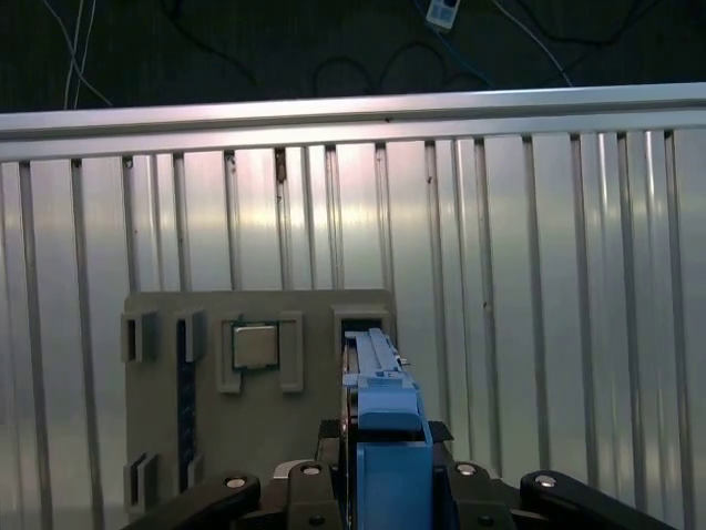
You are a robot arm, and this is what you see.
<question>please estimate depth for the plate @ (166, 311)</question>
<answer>The distance from the camera to the plate @ (166, 311) is 34 centimetres.</answer>
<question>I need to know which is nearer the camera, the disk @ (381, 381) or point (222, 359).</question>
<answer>When the disk @ (381, 381) and point (222, 359) are compared by distance to the camera, the closer is the disk @ (381, 381).</answer>
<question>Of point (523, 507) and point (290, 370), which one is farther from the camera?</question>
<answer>Of the two, point (290, 370) and point (523, 507), the farther is point (290, 370).</answer>
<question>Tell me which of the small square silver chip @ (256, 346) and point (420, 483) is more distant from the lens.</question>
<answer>Given the small square silver chip @ (256, 346) and point (420, 483), the farther one from the lens is the small square silver chip @ (256, 346).</answer>
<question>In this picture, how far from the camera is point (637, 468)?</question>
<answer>From the lens, point (637, 468) is about 36 centimetres away.</answer>
